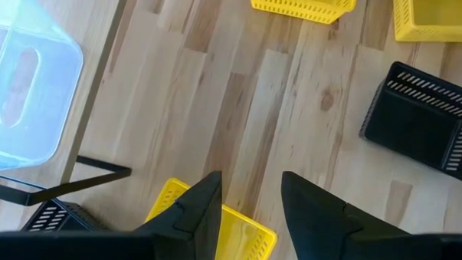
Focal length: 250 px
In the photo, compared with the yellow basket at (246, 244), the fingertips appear higher.
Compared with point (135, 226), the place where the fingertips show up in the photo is higher.
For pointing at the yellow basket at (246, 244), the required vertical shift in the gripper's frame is down.
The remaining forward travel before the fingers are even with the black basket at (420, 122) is 10.2 inches.
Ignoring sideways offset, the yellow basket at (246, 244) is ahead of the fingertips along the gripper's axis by 7.4 inches.
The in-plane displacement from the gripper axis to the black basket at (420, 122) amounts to 10.6 inches to the right and 1.8 inches down.
